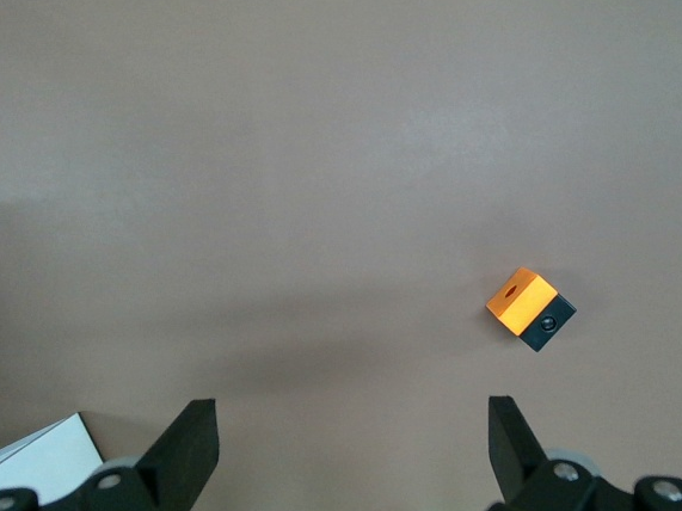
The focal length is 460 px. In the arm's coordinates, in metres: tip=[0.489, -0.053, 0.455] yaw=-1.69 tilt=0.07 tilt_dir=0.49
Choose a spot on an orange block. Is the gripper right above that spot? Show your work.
Orange block: pixel (532, 306)
Where the gripper would land: (385, 260)
Error right in the picture ~ 0.175 m
Error up in the picture ~ -0.048 m
Picture right, in the arm's axes = (cos(yaw), sin(yaw)) = (cos(-1.69), sin(-1.69)) = (-0.119, -0.993)
Picture up, in the arm's axes = (-sin(yaw), cos(yaw)) = (0.993, -0.119)
Move = error right * picture right + error up * picture up = 0.175 * (-0.119, -0.993) + (-0.048) * (0.993, -0.119) = (-0.068, -0.168) m
Target = tip + move = (0.489, -0.053) + (-0.068, -0.168) = (0.421, -0.221) m
Length of the move = sqrt((-0.068)**2 + (-0.168)**2) = 0.181 m
Lined up (within 0.02 m)? 0.181 >= 0.02, so no
